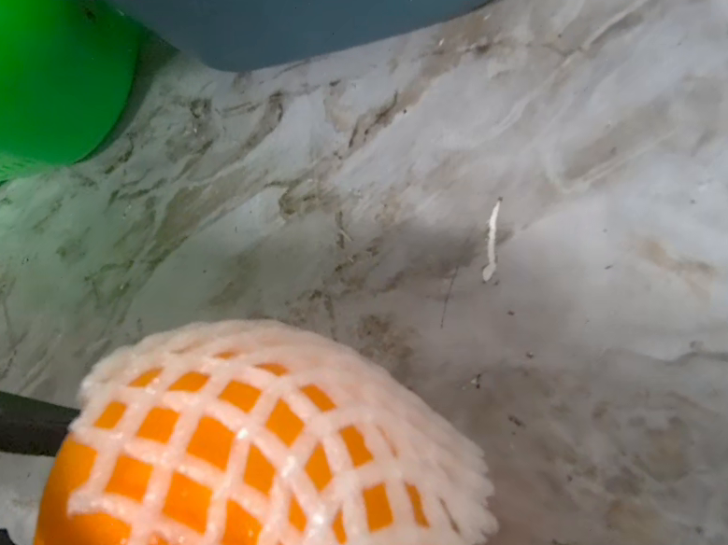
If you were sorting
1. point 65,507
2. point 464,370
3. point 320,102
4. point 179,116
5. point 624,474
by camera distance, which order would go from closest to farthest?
point 65,507 < point 624,474 < point 464,370 < point 320,102 < point 179,116

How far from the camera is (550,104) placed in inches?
6.24

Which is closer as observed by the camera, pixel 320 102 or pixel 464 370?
pixel 464 370

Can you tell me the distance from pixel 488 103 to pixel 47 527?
0.135 metres

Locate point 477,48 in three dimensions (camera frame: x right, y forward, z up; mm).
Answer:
(29, 174, 55)

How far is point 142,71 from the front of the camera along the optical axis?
0.830ft

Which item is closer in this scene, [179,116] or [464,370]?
[464,370]

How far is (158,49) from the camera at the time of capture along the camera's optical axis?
9.87 inches

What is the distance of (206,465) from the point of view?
0.329 ft

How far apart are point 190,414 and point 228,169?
121mm

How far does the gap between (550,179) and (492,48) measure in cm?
4.0

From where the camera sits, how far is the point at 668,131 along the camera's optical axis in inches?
5.60

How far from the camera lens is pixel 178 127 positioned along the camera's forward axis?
0.232m

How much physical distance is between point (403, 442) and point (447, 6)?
0.114m

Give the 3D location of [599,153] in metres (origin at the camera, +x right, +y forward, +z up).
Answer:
(0.053, 0.149, 0.025)

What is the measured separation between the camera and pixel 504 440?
14.1 cm

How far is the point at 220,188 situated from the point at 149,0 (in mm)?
60

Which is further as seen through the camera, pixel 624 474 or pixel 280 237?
pixel 280 237

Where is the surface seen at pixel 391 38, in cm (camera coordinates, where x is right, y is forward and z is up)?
(0.7, 19.1, 6.3)

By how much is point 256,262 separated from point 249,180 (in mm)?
28

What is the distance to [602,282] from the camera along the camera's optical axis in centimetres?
14.0

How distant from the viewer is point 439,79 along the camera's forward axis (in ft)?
0.583

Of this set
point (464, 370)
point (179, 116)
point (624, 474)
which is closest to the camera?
point (624, 474)
